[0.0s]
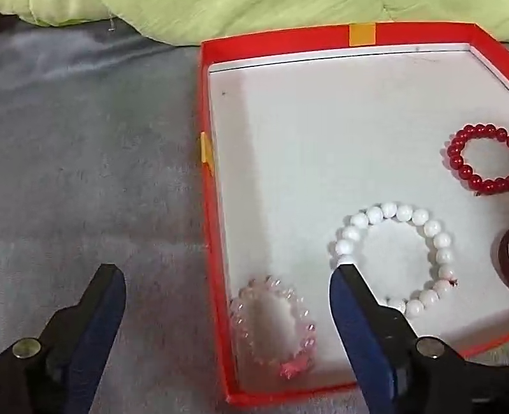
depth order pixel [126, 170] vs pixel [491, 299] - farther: pixel [126, 170]
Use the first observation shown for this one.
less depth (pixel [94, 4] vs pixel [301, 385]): pixel [301, 385]
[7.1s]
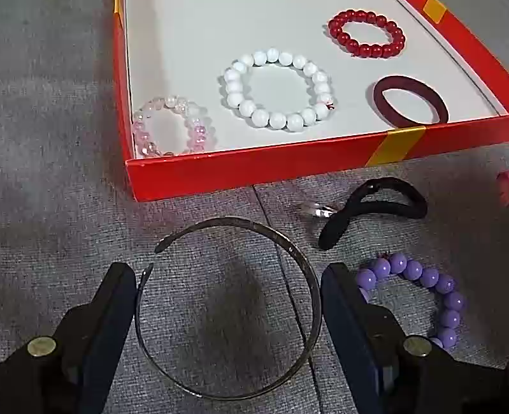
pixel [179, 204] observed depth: 18.2 cm
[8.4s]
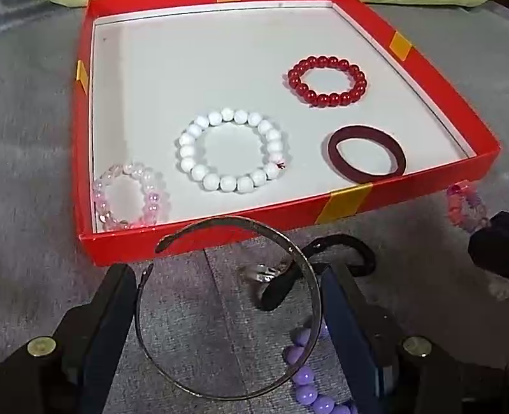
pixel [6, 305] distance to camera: 16.7 cm
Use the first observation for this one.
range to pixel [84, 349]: 8.1 cm
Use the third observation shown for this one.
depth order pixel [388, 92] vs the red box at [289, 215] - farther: pixel [388, 92]
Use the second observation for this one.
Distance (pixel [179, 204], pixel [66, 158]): 6.7 cm
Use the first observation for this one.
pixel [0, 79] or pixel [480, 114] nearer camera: pixel [480, 114]
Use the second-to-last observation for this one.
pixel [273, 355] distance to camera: 15.1 cm
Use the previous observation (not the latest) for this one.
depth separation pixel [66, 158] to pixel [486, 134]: 3.1 cm
